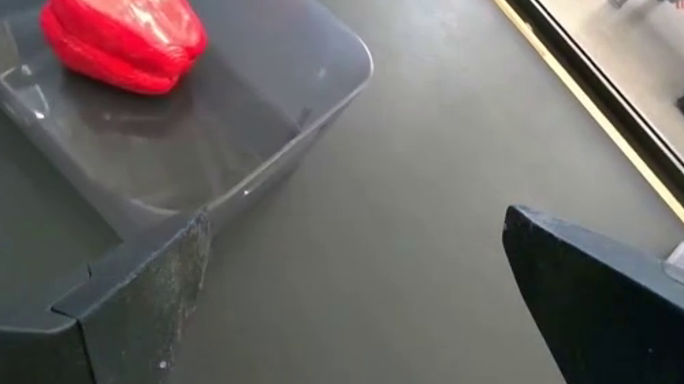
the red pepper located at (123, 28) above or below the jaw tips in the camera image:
Above.
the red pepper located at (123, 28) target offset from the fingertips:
Left 11 cm / up 4 cm / forward 13 cm.
